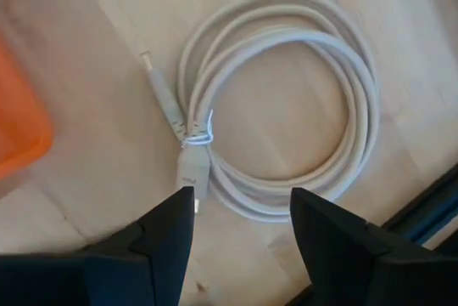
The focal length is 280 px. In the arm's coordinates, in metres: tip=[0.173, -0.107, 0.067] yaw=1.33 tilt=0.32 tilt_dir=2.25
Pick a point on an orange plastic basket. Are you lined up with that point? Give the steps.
Orange plastic basket: pixel (1, 135)
Where the gripper would land: (212, 167)
Error right in the image ≈ -0.127 m
Error up in the image ≈ 0.020 m
Image right, in the arm's axes = (cos(yaw), sin(yaw)) = (cos(1.33), sin(1.33)) = (0.238, 0.971)
Image up, in the arm's axes = (-sin(yaw), cos(yaw)) = (-0.971, 0.238)
Move = error right × image right + error up × image up = -0.127 × (0.238, 0.971) + 0.020 × (-0.971, 0.238) = (-0.050, -0.119) m
Target = tip + move = (0.173, -0.107) + (-0.050, -0.119) = (0.123, -0.226) m
Distance to move = √((-0.050)² + (-0.119)²) = 0.129 m
Lined up (within 0.02 m)? 0.129 ≥ 0.02, so no
